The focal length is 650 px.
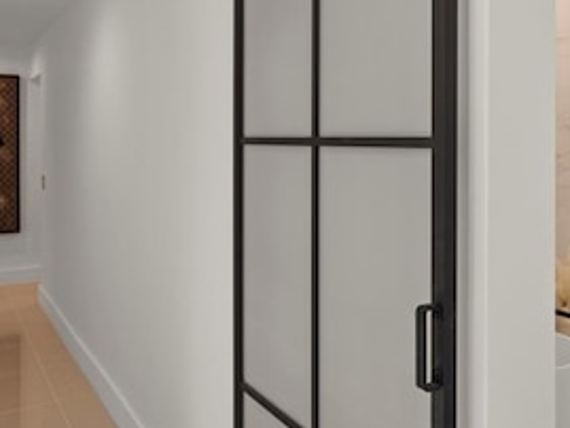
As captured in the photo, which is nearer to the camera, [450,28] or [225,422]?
[450,28]

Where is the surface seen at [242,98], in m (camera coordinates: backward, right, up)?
(-1.96, -0.12, 0.35)

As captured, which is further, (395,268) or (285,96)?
(285,96)

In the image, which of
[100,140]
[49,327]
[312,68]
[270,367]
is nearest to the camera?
[312,68]

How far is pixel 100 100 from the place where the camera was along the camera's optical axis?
387cm

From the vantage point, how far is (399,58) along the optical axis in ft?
4.19

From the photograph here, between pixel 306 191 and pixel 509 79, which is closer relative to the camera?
pixel 509 79

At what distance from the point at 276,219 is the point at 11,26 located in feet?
14.9

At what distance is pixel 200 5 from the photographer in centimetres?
235

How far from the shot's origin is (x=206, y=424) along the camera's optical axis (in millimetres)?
2472

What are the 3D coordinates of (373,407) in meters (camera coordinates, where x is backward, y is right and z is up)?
(-1.45, 0.20, -0.42)

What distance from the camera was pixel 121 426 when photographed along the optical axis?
11.6ft

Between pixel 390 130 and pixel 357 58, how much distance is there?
0.21 metres

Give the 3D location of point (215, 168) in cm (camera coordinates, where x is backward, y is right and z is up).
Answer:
(-228, -23, 16)

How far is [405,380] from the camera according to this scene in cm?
134

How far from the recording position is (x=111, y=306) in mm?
3798

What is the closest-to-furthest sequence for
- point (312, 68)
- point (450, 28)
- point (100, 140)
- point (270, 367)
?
point (450, 28) < point (312, 68) < point (270, 367) < point (100, 140)

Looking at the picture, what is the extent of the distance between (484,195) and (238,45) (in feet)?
3.45

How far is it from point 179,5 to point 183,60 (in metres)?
0.23

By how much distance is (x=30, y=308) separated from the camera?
612 centimetres

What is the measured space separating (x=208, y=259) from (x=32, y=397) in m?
2.22

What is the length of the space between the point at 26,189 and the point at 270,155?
5882 millimetres

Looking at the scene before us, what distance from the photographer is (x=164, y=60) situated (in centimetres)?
276
